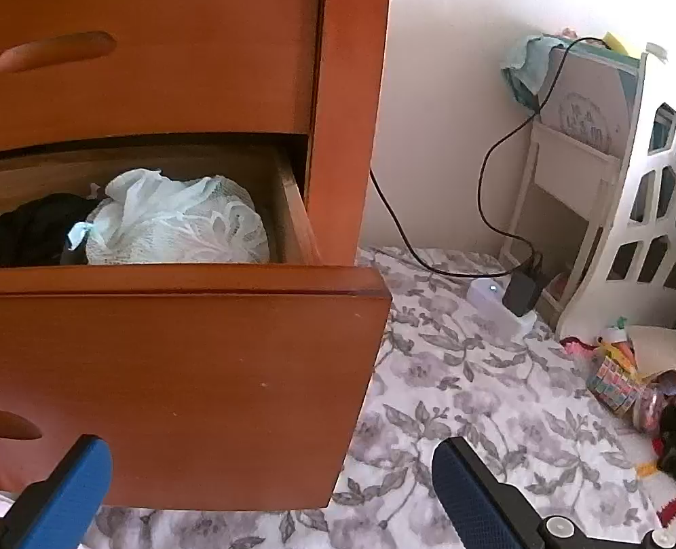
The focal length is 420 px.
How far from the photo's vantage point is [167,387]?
141mm

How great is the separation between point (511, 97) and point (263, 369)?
736mm

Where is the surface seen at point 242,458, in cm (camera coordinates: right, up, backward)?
(-4.1, -8.3, -17.2)

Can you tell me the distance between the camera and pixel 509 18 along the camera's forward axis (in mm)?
599

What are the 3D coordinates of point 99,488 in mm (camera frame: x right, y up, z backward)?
(-62, -56, -87)

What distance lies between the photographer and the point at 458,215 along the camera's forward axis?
30.92 inches

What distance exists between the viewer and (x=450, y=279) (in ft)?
2.300

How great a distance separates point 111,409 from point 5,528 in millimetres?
95

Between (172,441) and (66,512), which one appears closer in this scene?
(66,512)

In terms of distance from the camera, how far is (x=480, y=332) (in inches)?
23.16

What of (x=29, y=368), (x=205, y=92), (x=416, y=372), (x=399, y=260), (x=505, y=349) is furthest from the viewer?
(x=399, y=260)

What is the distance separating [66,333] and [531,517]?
0.148 meters

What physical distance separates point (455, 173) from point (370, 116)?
48.7cm

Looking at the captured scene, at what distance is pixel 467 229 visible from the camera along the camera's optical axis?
2.646ft

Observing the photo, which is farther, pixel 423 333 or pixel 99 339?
pixel 423 333

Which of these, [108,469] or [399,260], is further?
[399,260]

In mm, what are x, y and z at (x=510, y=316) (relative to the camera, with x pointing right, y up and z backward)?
(262, -57, -591)

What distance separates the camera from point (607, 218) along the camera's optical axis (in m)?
0.523

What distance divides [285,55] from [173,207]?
0.135 metres

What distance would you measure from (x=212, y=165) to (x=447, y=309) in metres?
0.403

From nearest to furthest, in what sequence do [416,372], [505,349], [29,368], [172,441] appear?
[29,368] < [172,441] < [416,372] < [505,349]

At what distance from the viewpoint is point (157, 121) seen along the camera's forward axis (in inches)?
10.71

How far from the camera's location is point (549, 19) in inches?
23.84
